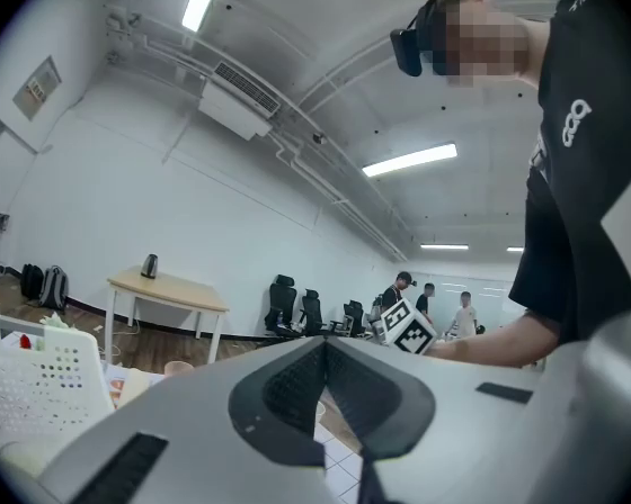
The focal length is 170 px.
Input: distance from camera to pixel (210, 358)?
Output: 124.9cm
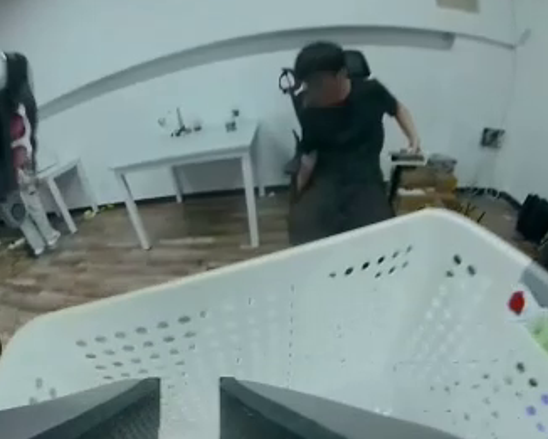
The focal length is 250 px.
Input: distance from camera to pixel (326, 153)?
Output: 140.8cm
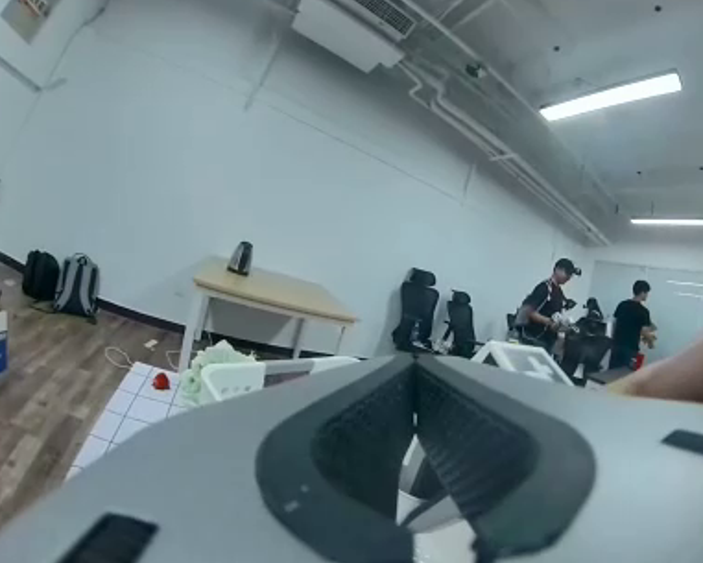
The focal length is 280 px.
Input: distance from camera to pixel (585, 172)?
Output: 341.8cm
